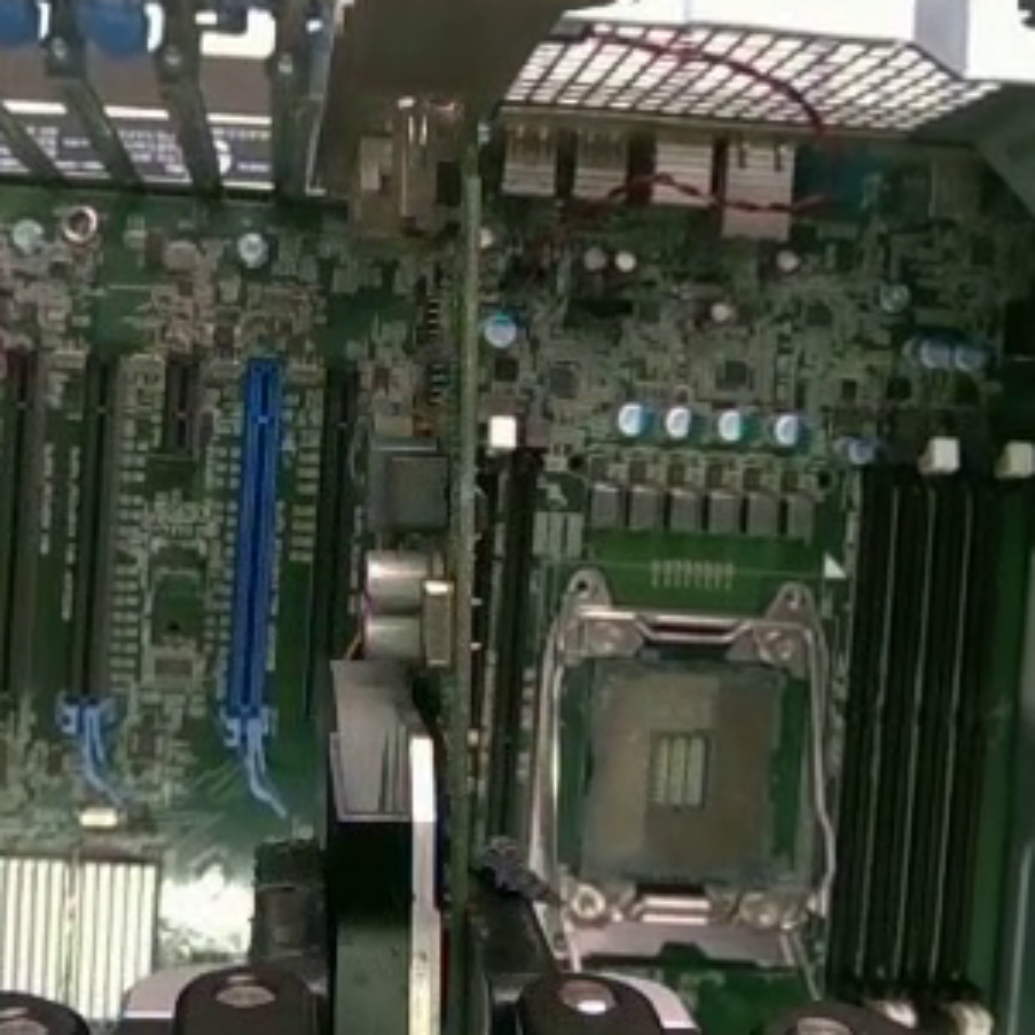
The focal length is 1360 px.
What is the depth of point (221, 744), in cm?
35.3
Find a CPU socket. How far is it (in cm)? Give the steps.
Pixel: (679, 796)
Opposite edges: (678, 942), (685, 612)
Size in the image = √((685 − 678)² + (942 − 612)²) = 330 px
Actual size ≈ 8.6 cm
Distance = focal length × actual size / size in the image = 1360 × 8.6 / 330 = 35.4 cm
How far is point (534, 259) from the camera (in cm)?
35.1
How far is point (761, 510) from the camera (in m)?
0.356
